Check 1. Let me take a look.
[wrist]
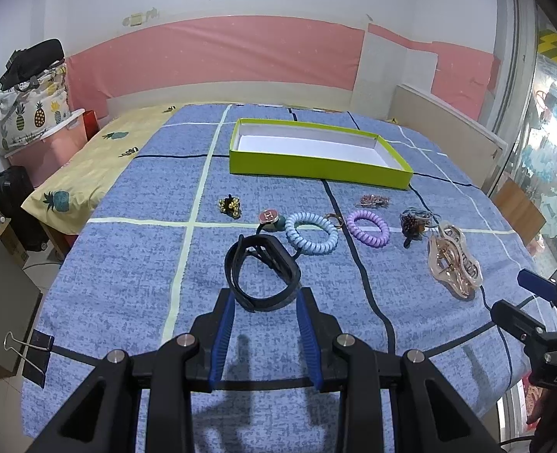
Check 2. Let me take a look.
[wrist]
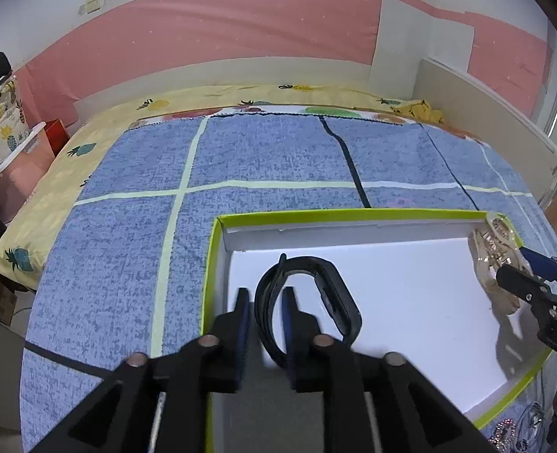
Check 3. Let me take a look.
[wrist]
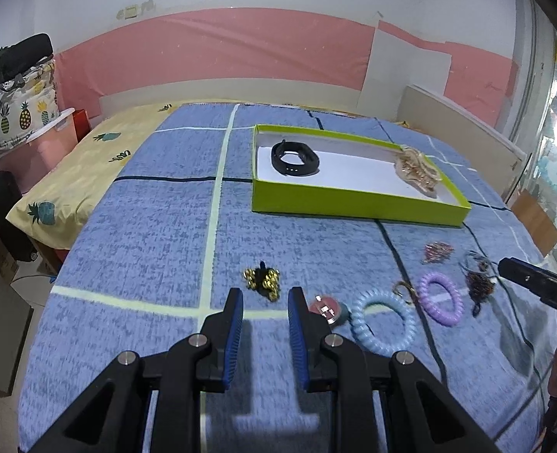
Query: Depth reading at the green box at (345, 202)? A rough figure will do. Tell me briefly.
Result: 21 centimeters.
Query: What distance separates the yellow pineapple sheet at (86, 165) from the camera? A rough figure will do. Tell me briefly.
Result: 71 centimeters or so.
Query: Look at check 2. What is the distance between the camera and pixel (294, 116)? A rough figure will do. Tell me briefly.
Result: 29 centimeters.
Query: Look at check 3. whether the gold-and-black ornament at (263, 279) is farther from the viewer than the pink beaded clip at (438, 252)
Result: Nope.
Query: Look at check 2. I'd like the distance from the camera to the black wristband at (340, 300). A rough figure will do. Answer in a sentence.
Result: The depth is 12 centimeters.
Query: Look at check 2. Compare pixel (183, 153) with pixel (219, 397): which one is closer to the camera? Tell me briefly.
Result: Going with pixel (219, 397).
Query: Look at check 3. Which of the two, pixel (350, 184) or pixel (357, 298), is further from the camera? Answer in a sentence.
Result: Pixel (350, 184) is further away.
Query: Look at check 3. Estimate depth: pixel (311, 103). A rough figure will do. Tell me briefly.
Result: About 133 centimeters.
